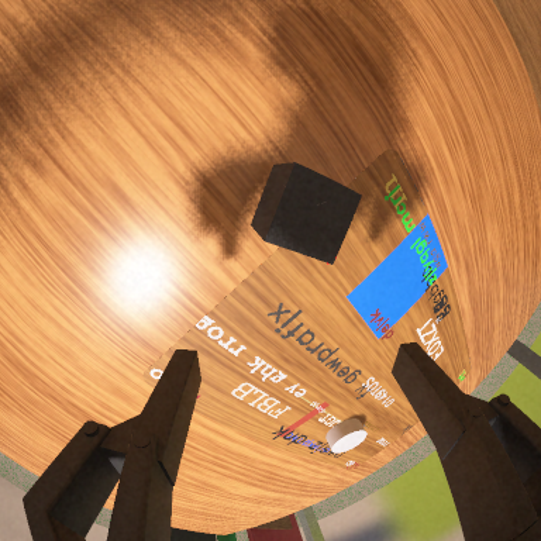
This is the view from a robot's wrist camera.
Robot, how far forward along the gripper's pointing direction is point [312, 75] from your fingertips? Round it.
Counting only the direction the gripper points, point [312, 75] is ahead of the jaw tips by 7 cm.
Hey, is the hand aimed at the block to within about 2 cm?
No.
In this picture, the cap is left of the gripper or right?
For alignment with the cap, the direction of travel is right.
